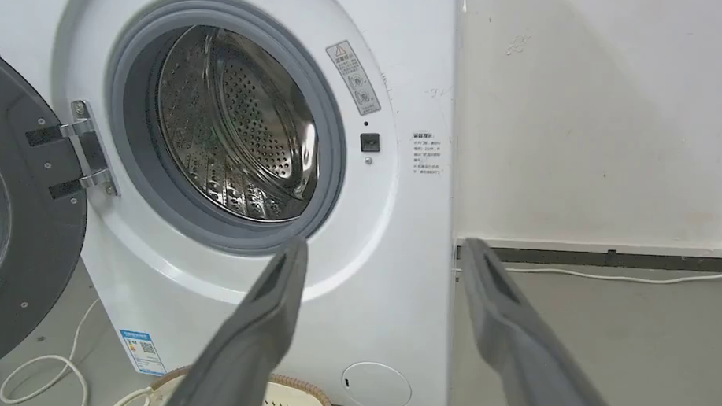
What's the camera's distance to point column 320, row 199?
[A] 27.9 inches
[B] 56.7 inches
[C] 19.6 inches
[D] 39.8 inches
[C]
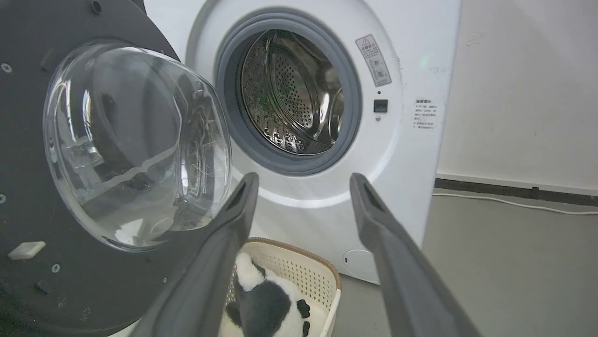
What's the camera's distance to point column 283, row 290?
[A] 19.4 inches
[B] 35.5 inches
[A]
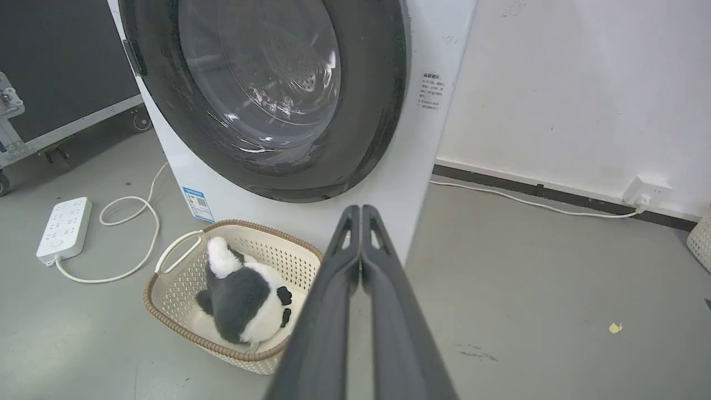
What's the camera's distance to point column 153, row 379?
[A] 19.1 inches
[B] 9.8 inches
[A]
